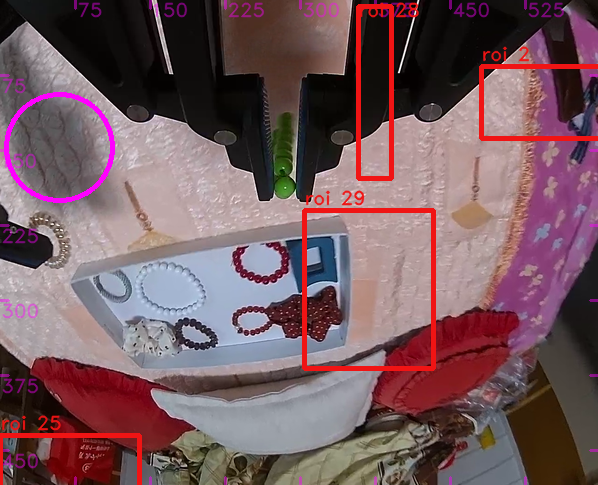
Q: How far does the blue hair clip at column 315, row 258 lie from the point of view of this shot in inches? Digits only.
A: 12.4
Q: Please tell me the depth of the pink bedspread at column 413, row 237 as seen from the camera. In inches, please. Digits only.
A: 13.1
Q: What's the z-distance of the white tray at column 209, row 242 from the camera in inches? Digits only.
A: 11.1
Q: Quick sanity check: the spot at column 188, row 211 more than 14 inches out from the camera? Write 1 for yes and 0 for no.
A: 0
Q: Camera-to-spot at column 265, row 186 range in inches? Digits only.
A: 4.3
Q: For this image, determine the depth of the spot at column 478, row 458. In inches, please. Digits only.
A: 28.7
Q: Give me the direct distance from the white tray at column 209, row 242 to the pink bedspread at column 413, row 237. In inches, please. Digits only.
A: 9.3
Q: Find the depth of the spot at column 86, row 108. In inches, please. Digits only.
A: 7.4
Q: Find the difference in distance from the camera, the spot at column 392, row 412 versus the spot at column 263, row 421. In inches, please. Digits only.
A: 12.6
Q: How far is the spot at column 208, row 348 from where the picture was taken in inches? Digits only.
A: 15.7
